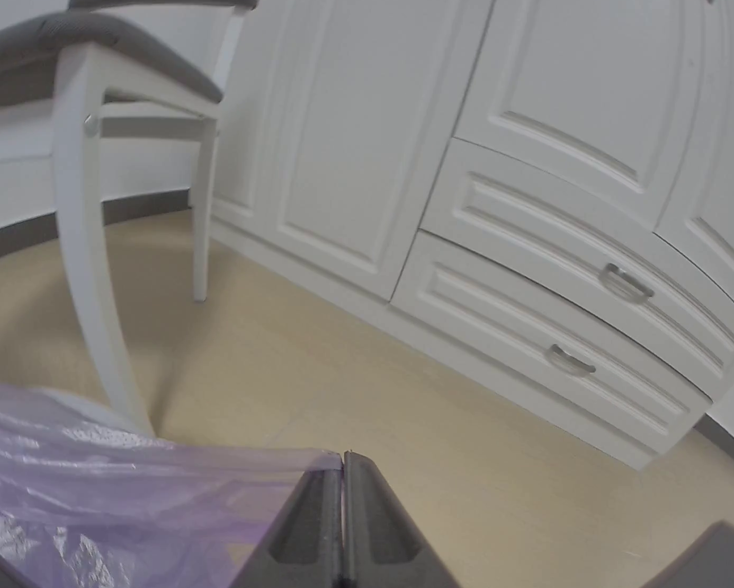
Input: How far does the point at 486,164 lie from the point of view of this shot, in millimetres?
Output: 450 millimetres
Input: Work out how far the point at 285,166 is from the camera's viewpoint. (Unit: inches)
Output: 25.0 inches
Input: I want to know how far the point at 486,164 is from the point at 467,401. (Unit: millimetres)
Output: 462 millimetres
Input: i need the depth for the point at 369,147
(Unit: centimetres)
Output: 53.6 centimetres
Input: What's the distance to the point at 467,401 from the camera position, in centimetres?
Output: 54.1 centimetres
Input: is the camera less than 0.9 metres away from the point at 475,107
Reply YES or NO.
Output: YES
